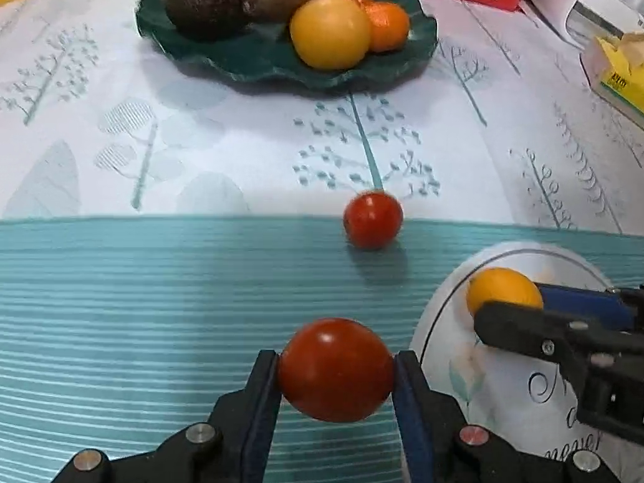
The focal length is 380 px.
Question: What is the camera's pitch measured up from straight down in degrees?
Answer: 31 deg.

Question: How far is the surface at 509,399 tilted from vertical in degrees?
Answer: 90 deg.

